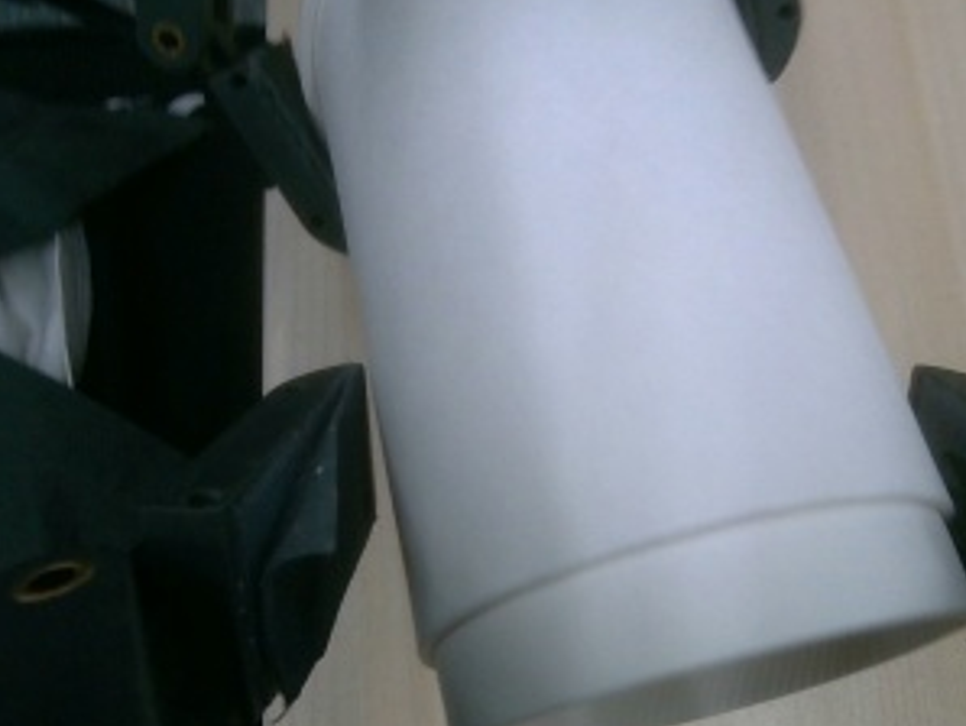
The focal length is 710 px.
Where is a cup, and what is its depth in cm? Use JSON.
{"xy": [598, 322], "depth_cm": 6.9}
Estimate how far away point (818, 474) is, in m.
0.064
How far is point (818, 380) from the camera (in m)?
0.069
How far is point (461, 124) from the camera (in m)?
0.080
